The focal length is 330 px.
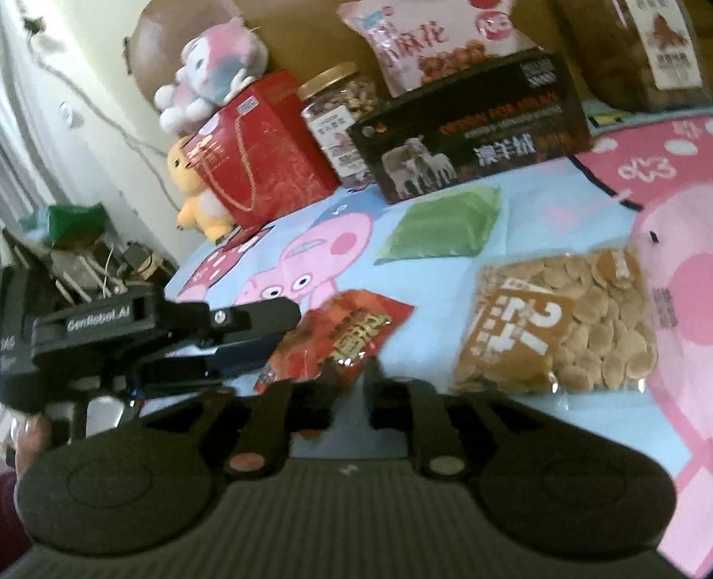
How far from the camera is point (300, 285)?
282mm

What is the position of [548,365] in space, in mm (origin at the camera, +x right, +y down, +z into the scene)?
(68, 27, 103)

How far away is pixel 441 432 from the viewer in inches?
2.66

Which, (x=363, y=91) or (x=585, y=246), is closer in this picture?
(x=585, y=246)

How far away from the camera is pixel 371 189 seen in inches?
15.09

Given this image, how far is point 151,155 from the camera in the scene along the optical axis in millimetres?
698

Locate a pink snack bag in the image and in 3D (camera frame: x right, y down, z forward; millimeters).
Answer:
(427,36), at (83, -285, 297)

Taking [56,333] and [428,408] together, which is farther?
[56,333]

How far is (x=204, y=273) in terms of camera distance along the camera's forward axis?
0.503 metres

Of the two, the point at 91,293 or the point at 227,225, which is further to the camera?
the point at 91,293

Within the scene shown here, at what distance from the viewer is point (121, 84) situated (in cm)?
56.6

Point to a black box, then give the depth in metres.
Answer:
[472,131], 0.232 metres

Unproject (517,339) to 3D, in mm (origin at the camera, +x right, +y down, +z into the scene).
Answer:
(62, 19, 119)

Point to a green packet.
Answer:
[446,221]

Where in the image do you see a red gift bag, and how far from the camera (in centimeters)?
(261,154), 43.6 centimeters

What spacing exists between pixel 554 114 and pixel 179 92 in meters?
0.529

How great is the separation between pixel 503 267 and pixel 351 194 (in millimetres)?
279

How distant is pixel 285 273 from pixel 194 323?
18.1cm

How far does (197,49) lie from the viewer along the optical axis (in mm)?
373

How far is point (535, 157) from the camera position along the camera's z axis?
8.79 inches

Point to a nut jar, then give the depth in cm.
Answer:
(337, 117), 36.7 cm

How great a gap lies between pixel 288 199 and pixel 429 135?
0.284 m
